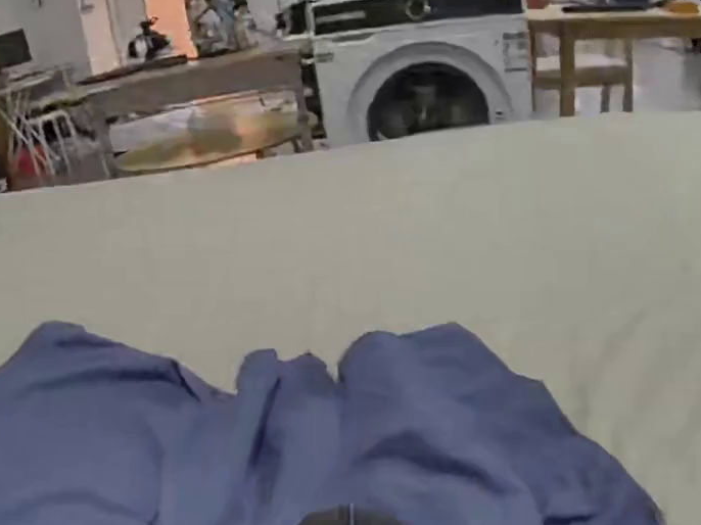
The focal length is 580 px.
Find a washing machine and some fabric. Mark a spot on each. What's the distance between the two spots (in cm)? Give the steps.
Washing machine: pixel (426, 59), depth ~ 151.7 cm
Fabric: pixel (699, 337), depth ~ 41.2 cm
Gap in the image plane ~ 61.1 cm
Depth gap = 151.7 - 41.2 = 110.5 cm
Total distance = sqrt(gap in the image plane**2 + depth gap**2) = sqrt(61.1**2 + 110.5**2) = 126.3 cm
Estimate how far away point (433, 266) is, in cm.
60.5
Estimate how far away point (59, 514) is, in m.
0.35
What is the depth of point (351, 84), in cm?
157.3
